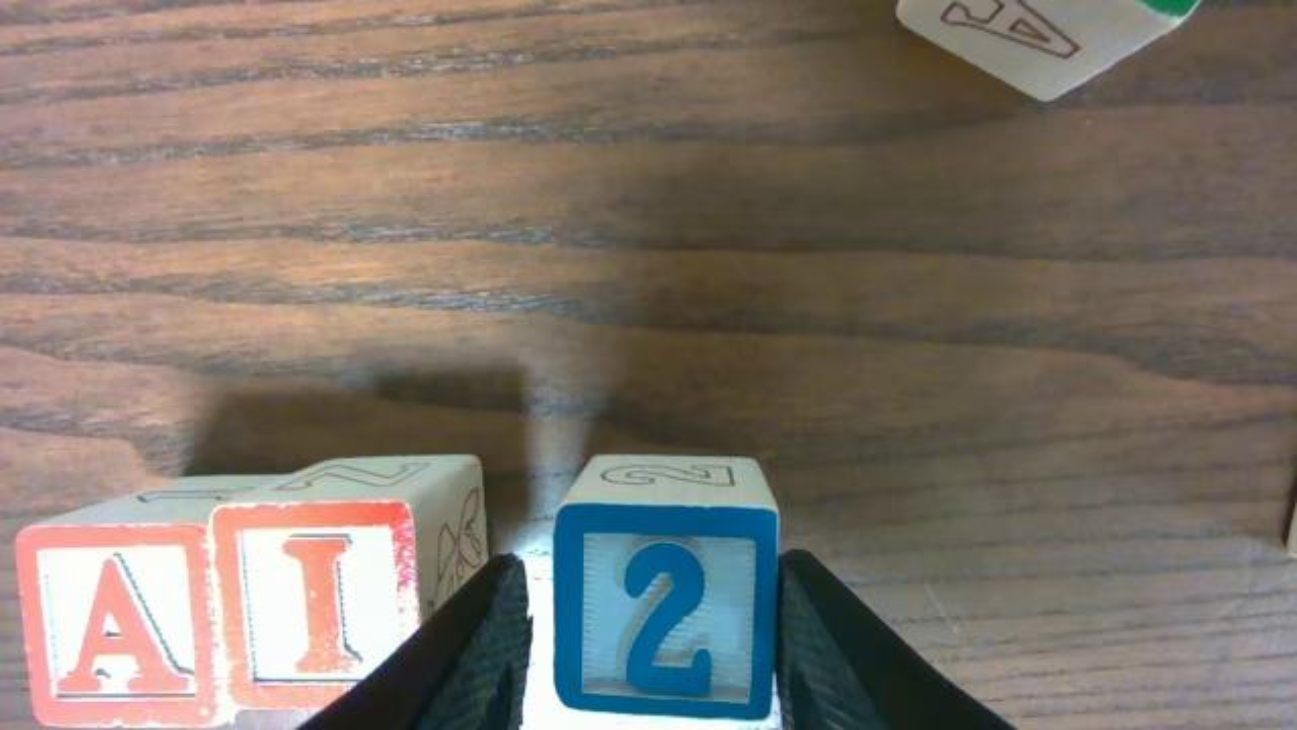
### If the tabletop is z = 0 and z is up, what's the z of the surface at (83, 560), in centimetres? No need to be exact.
about 3 cm

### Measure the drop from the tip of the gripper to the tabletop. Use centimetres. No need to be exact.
about 2 cm

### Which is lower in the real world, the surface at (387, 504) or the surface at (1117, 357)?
the surface at (1117, 357)

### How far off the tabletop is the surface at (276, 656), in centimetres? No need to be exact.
about 3 cm

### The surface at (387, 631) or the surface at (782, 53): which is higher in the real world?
the surface at (387, 631)

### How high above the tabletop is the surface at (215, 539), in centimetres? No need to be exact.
about 3 cm

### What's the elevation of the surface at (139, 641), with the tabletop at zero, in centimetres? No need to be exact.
about 3 cm

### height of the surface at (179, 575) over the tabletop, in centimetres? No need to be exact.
about 3 cm

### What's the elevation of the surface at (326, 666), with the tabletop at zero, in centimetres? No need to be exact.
about 3 cm

